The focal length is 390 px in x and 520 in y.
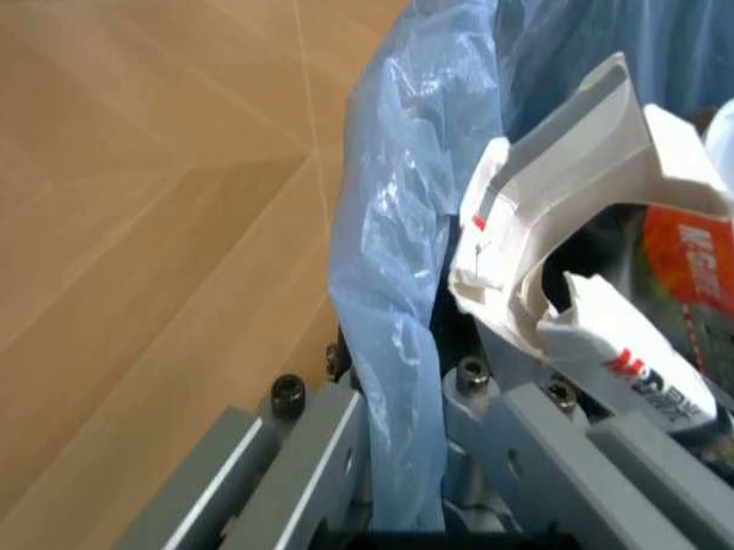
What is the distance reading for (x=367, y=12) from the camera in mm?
852

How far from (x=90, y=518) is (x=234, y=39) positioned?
664mm

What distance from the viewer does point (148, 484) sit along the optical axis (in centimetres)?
42.1

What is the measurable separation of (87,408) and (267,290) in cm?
23.3

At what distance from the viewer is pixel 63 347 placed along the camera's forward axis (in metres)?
0.480

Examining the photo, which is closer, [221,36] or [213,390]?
[213,390]

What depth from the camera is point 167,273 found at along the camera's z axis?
0.536 metres

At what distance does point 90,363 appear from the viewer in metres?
0.474

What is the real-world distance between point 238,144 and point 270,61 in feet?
0.599

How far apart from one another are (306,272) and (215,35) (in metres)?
0.483

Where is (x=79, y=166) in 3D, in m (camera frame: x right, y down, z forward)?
(-0.457, -0.130, 0.609)

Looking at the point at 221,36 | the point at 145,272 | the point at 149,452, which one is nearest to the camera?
the point at 149,452

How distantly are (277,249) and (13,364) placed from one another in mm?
335

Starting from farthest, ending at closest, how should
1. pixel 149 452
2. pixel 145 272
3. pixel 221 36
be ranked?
pixel 221 36 > pixel 145 272 > pixel 149 452

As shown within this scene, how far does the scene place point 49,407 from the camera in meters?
0.449

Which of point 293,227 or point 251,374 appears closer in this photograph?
point 251,374

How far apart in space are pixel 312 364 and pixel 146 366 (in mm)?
205

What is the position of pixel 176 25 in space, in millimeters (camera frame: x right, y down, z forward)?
(-391, -384, 788)

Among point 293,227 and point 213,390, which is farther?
point 293,227

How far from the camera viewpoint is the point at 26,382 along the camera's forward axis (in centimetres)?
46.0

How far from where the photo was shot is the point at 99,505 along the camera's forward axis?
16.10 inches

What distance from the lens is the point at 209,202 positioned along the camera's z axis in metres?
0.595

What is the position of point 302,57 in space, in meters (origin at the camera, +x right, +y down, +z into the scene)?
(-0.127, -0.323, 0.766)
